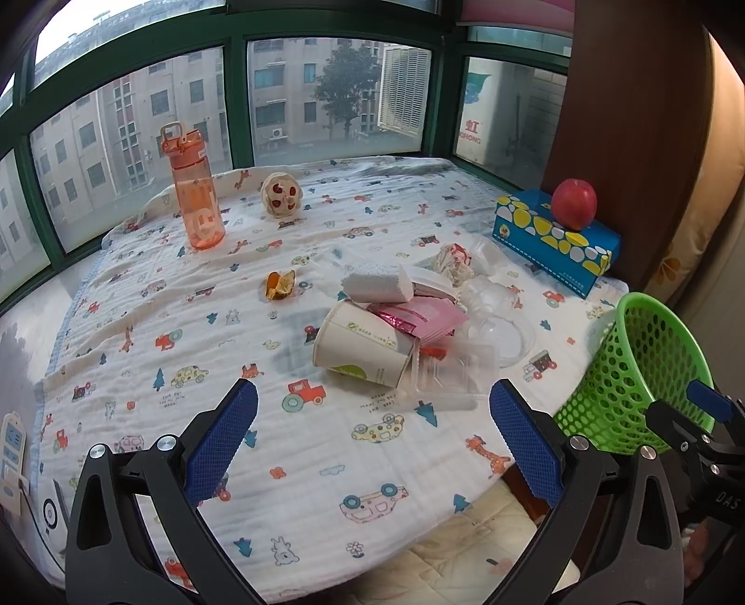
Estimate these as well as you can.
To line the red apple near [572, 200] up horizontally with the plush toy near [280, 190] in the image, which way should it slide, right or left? left
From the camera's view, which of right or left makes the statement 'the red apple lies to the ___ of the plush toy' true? right
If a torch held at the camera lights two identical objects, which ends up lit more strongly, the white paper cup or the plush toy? the white paper cup
